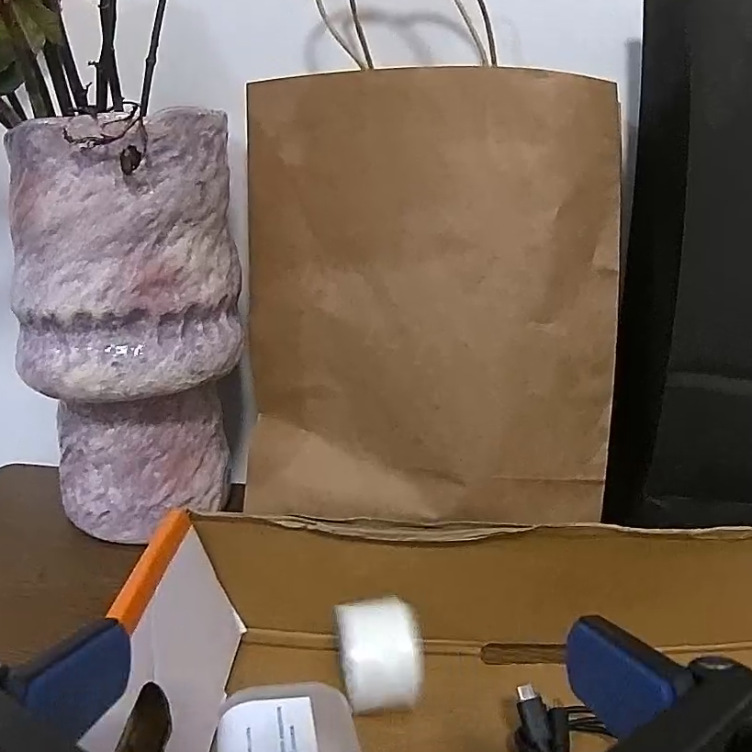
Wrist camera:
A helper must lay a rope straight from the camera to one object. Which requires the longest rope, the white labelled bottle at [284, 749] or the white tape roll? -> The white tape roll.
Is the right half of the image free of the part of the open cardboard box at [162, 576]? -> Yes.
